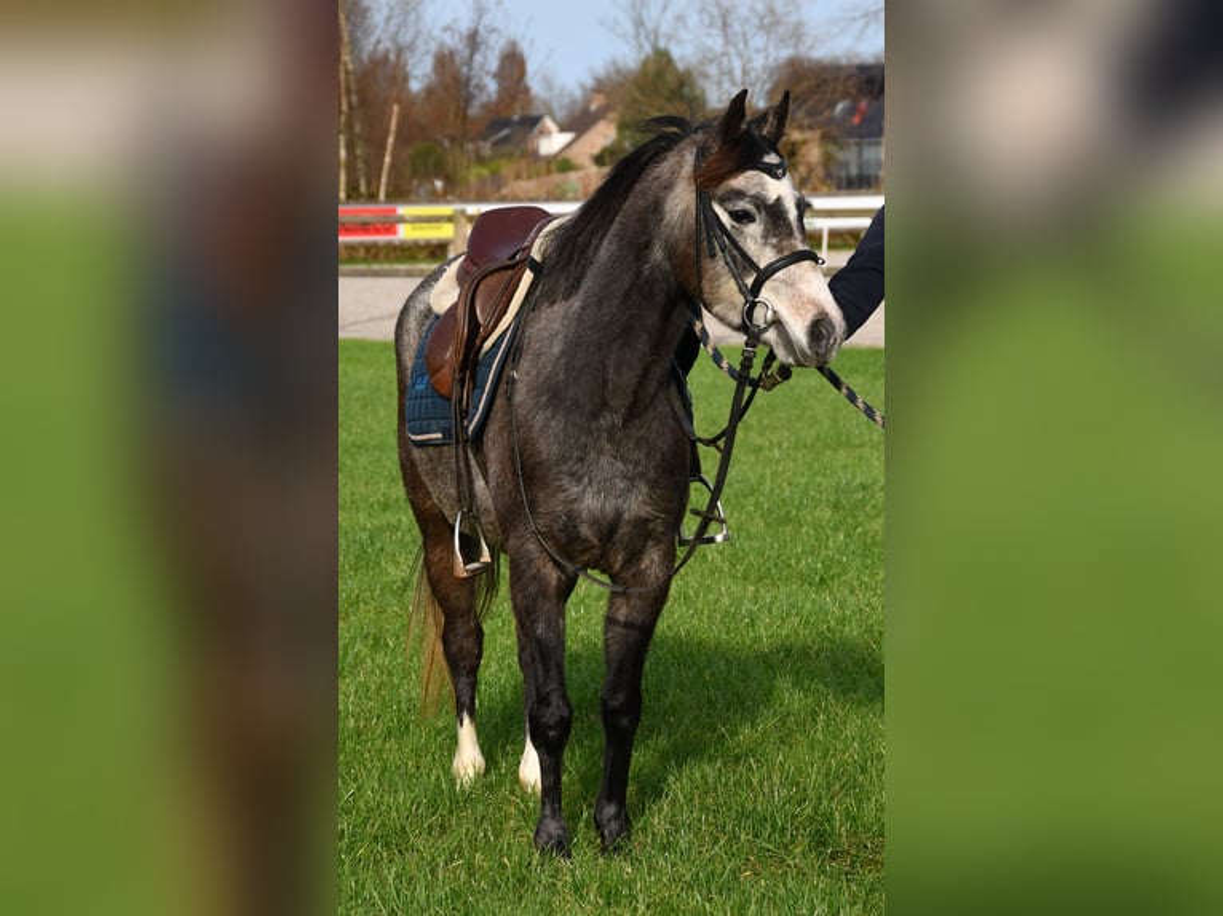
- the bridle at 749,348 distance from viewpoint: 473.4 cm
